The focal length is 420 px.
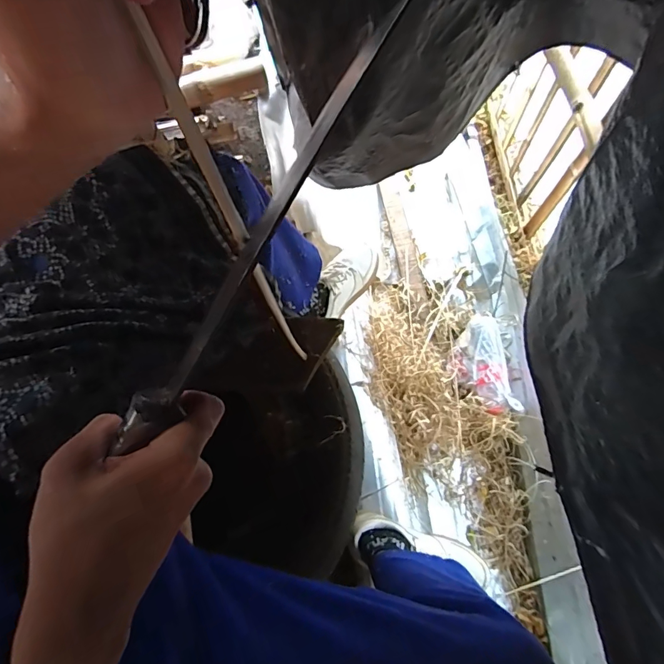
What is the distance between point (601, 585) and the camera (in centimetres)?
47.8

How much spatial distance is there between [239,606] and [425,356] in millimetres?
719

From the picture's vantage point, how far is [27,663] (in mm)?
186

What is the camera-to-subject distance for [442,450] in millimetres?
962

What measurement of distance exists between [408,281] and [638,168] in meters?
0.733

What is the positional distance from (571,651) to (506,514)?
271mm

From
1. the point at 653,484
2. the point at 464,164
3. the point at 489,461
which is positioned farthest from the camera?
the point at 464,164

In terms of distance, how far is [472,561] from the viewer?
77.7 centimetres

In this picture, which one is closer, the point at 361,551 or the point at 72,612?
the point at 72,612

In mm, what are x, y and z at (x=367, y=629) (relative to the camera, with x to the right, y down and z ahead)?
(30, 251, 357)

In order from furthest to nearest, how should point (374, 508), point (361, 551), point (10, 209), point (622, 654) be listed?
point (374, 508), point (361, 551), point (622, 654), point (10, 209)

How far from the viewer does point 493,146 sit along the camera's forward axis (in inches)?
51.33

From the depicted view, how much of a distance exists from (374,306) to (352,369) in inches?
7.72

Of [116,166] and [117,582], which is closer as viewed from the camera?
[117,582]

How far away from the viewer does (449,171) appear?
3.898ft

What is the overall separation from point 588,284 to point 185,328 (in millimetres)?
407

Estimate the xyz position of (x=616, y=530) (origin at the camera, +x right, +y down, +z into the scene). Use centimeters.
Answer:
(30.5, 21.3, 45.4)

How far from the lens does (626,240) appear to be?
0.374 metres

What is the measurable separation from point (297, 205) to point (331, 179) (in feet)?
0.329

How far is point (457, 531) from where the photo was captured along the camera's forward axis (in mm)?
929

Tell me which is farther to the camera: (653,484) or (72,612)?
(653,484)

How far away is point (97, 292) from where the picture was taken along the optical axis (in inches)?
14.81

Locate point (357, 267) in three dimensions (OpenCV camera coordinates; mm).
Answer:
(56, -142, 938)
